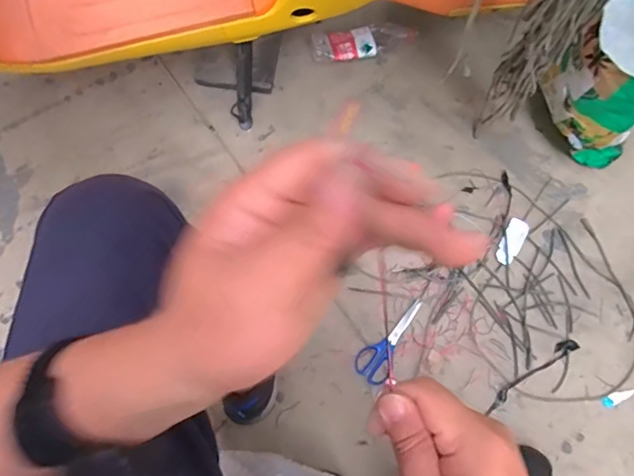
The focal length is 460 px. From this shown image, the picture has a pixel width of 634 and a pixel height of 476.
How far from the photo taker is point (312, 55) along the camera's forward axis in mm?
952

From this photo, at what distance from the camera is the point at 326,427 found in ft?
2.56

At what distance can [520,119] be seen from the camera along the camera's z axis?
929mm

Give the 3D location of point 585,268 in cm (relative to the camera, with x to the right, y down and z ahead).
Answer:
(49.4, 5.6, 84.8)

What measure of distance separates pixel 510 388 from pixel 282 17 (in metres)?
0.72

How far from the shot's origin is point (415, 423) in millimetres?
250

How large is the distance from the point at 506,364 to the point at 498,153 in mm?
403

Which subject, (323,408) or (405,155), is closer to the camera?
(323,408)

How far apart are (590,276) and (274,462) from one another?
2.123 ft

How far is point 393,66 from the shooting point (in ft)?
3.11

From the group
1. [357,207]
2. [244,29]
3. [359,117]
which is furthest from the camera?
[359,117]

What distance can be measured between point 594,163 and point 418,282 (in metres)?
0.43

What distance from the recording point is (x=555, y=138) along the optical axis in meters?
0.93

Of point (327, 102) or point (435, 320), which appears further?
point (327, 102)

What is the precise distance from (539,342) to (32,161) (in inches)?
40.07

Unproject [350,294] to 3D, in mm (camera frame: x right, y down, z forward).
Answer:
(59, 99, 812)

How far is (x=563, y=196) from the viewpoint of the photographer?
2.904 ft

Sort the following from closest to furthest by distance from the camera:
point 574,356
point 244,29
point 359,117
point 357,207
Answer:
point 357,207
point 244,29
point 574,356
point 359,117

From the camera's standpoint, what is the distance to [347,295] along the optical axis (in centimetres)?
81.3

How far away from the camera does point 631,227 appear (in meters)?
0.87

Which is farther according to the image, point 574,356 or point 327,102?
point 327,102

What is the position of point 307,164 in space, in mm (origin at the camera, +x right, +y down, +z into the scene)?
(-3, -27, 170)

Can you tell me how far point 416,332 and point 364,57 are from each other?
553mm
